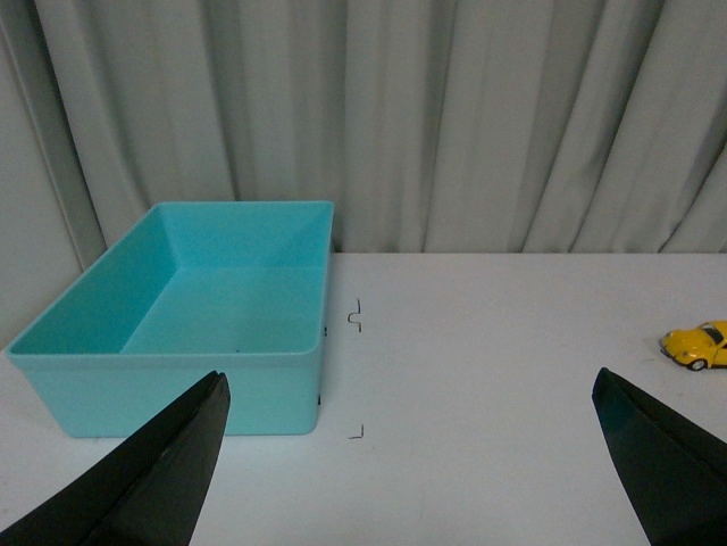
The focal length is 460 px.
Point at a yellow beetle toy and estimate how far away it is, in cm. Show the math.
Pixel: (699, 344)
Opposite edges: (692, 328), (696, 370)
Apparent span = sqrt((696 - 692)^2 + (370 - 328)^2) = 42 px
Real span ≈ 4.5 cm
Depth = focal length * real span / apparent span = 460 * 4.5 / 42 = 49.3 cm
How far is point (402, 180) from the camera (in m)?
0.59
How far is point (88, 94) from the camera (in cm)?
50.8
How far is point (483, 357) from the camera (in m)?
0.50
